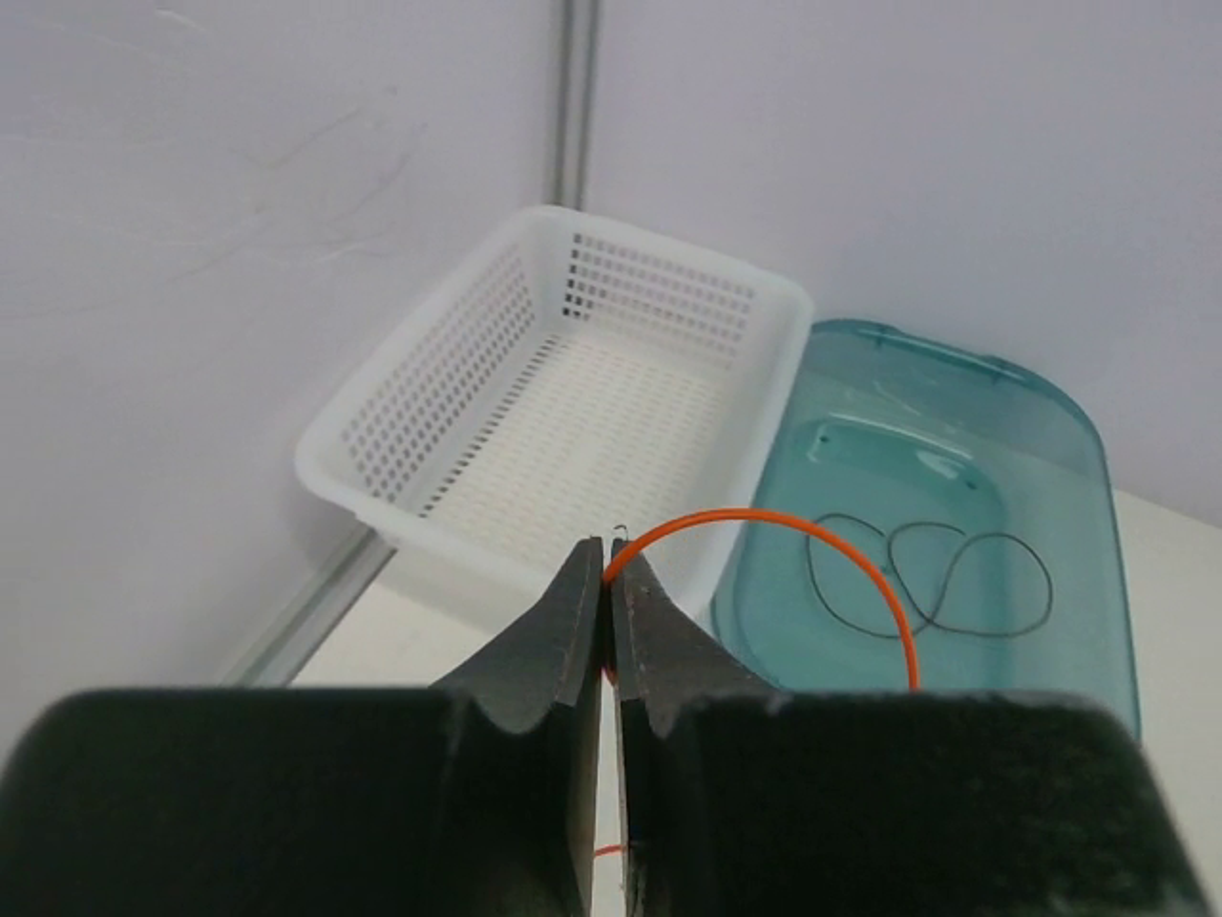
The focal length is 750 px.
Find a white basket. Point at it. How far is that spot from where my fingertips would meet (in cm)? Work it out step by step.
Where the fingertips would meet: at (606, 556), depth ≈ 14.9 cm
White basket: at (587, 383), depth ≈ 65.4 cm
Forward = object depth - fingertip depth = 65.4 - 14.9 = 50.5 cm
Right of the fingertips ≈ -2.3 cm
Down from the fingertips ≈ -9.3 cm
Distance = √(forward² + right² + down²) = √(50.5² + (-2.3)² + (-9.3)²) = 51.4 cm
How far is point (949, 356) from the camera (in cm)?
61.3
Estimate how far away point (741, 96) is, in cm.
55.2
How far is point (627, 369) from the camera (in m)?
0.67
